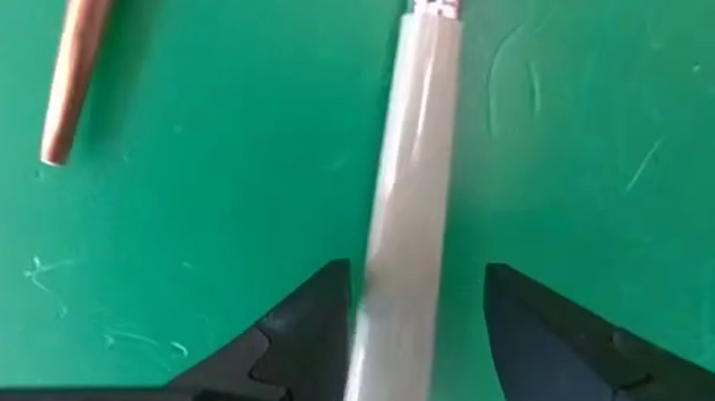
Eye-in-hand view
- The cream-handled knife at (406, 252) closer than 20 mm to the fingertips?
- yes
